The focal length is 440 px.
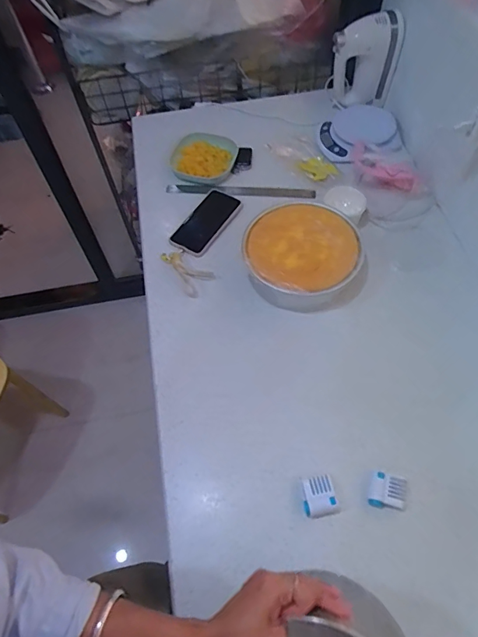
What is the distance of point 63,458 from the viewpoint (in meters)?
1.55

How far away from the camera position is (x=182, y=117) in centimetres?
108.7

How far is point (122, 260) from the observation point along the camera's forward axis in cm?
184.4

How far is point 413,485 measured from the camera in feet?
2.11

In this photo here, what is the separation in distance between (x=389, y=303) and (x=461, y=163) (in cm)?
27.2

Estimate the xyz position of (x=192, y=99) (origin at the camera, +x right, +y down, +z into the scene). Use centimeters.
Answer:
(-12.2, -58.0, 115.3)

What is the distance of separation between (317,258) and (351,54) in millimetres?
473

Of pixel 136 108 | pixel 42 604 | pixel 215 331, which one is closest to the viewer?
pixel 42 604

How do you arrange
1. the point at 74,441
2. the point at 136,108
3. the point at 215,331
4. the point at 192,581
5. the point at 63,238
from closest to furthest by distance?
the point at 192,581 → the point at 215,331 → the point at 136,108 → the point at 74,441 → the point at 63,238

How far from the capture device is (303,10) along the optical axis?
3.356 ft

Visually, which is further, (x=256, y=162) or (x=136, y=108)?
(x=136, y=108)

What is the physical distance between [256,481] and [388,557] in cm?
20.3

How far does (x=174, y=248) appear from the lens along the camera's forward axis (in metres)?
0.88

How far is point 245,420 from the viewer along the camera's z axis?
730 millimetres

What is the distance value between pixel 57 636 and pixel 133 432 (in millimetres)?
1285

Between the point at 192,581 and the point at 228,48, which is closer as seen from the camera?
the point at 192,581

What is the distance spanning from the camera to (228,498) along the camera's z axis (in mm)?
648

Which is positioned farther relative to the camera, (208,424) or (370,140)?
(370,140)

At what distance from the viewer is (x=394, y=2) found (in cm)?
88.6

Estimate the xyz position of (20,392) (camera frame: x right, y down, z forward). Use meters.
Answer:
(-0.795, 0.270, 1.585)

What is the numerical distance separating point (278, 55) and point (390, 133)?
1.187 feet

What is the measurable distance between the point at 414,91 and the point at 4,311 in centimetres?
173.4

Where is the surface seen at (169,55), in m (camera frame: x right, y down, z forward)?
(-0.167, -0.634, 1.049)
